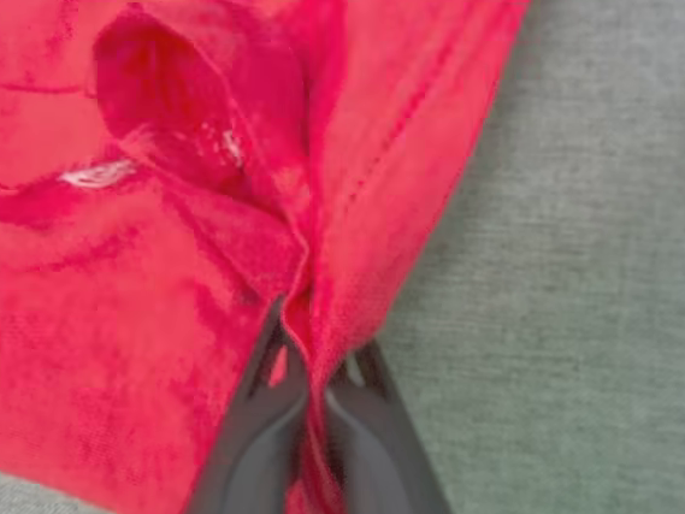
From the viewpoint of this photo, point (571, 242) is 0.11 m away.
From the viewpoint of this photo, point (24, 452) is 0.13 m away.
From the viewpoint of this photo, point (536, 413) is 0.11 m away.
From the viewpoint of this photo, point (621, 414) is 0.11 m away.
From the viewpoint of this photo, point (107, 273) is 0.13 m away.
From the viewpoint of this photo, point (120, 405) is 0.13 m away.
